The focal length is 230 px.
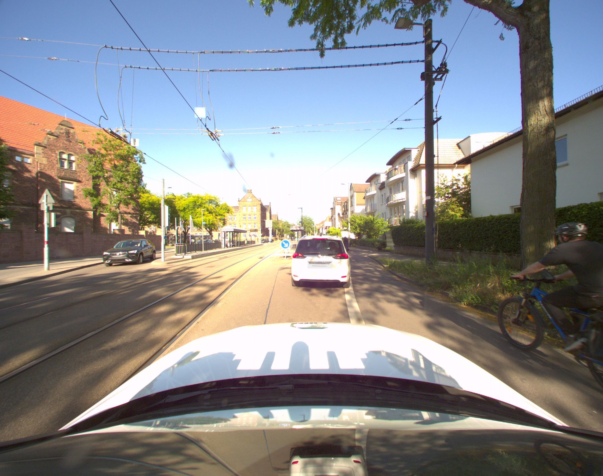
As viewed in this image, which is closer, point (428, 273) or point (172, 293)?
point (172, 293)

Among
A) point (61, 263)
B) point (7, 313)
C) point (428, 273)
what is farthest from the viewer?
point (61, 263)

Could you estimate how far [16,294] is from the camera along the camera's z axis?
6.82 meters

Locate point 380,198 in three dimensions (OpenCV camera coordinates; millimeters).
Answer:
(11391, -5752, 34280)

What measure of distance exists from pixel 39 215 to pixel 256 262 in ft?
111

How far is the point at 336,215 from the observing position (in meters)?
67.2

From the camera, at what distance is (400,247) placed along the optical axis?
59.5 ft

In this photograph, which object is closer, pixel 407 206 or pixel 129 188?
pixel 407 206

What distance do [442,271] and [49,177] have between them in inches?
1746

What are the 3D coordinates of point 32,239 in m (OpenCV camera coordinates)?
(-19.04, 0.19, 15.74)

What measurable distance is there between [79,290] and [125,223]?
37.0 m

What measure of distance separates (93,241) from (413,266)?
27.3 m

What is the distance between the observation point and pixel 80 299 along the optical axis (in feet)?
20.0

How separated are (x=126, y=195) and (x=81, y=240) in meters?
13.3

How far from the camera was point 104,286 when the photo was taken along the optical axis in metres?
7.81

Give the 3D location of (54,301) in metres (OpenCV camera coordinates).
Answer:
(-6.74, 1.71, 6.06)

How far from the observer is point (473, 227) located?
10348 millimetres

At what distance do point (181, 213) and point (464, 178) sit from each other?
53.4 m

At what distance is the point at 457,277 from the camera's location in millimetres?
5828

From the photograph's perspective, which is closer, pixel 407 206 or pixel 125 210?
pixel 407 206

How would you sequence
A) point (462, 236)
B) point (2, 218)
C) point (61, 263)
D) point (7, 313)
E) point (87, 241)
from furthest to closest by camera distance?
point (87, 241)
point (2, 218)
point (61, 263)
point (462, 236)
point (7, 313)

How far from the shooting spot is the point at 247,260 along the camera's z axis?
1633cm

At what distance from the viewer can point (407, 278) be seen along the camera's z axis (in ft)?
27.1
